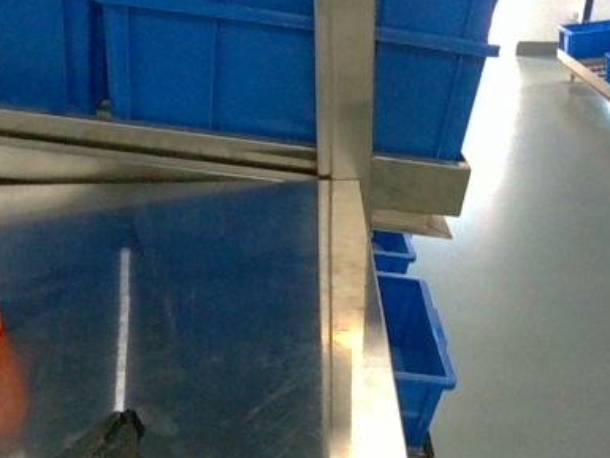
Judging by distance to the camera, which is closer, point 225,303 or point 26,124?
point 225,303

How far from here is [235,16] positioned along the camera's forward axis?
2.494ft

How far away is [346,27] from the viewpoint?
0.688 metres

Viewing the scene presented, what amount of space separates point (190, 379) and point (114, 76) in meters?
0.493

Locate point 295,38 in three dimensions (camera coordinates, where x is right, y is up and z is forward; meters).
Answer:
(-0.011, 0.223, 0.776)

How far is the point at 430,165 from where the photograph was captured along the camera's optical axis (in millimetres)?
812

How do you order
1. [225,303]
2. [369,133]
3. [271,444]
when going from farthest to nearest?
[369,133] → [225,303] → [271,444]

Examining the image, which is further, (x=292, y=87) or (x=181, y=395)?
(x=292, y=87)

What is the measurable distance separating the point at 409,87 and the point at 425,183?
0.120 m

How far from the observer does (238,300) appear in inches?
21.05

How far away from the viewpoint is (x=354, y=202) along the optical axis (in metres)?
0.706

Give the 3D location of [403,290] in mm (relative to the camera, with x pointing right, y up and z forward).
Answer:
(204, -131, 1318)

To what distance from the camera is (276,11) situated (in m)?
0.760

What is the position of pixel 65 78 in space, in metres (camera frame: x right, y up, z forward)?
(-0.312, 0.195, 0.865)

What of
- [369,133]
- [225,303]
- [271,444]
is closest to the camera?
[271,444]

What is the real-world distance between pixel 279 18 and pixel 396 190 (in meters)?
0.253

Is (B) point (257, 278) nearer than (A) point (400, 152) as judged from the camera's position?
Yes

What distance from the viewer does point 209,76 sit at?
0.802 meters

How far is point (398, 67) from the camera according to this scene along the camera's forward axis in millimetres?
791

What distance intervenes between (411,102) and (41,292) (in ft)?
1.613

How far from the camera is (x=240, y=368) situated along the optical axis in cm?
45.0

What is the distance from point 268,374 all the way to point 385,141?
46.4cm

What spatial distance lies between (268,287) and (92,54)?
0.476m
